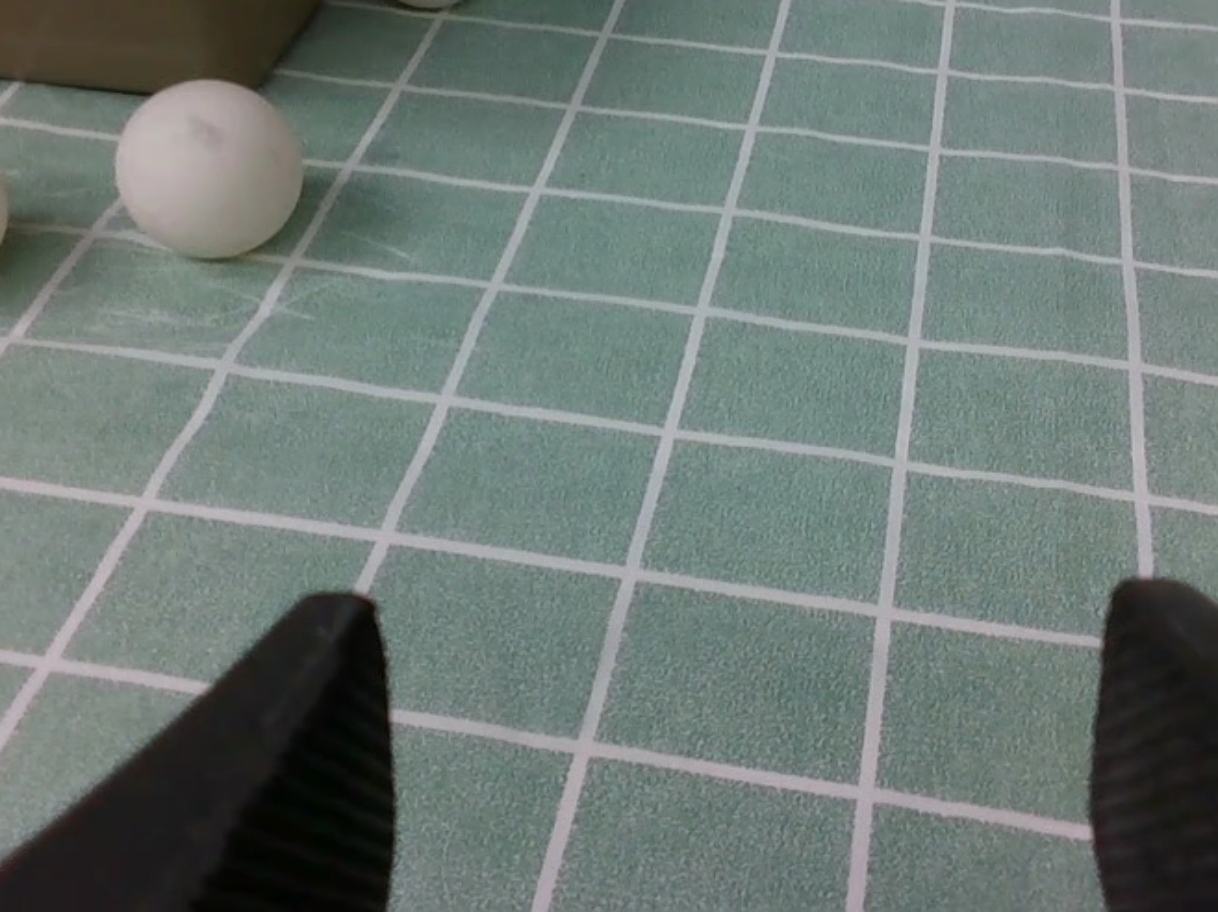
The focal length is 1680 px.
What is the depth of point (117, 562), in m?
0.304
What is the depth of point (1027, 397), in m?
0.345
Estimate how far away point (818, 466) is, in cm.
32.9
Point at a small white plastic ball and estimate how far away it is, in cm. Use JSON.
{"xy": [206, 158], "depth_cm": 35.7}
